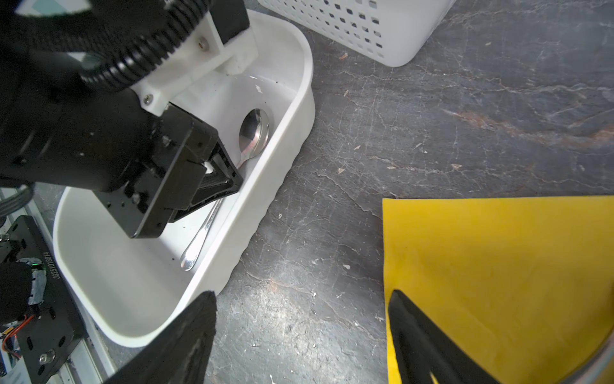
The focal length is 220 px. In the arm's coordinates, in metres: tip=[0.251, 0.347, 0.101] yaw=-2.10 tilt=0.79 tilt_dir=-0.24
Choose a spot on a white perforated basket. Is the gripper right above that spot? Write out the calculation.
White perforated basket: pixel (384, 28)
Going straight down, the gripper lands at: (329, 280)
Error right in the image ≈ 0.055 m
Error up in the image ≈ 0.157 m
Image right, in the arm's axes = (cos(yaw), sin(yaw)) = (cos(-2.10), sin(-2.10)) = (-0.505, -0.863)
Image up, in the arm's axes = (-sin(yaw), cos(yaw)) = (0.863, -0.505)
Move = error right × image right + error up × image up = 0.055 × (-0.505, -0.863) + 0.157 × (0.863, -0.505) = (0.108, -0.127) m
Target = tip + move = (0.251, 0.347) + (0.108, -0.127) = (0.359, 0.220) m
Distance to move = √(0.108² + (-0.127)²) = 0.167 m
Lined up (within 0.02 m)? 0.167 ≥ 0.02, so no
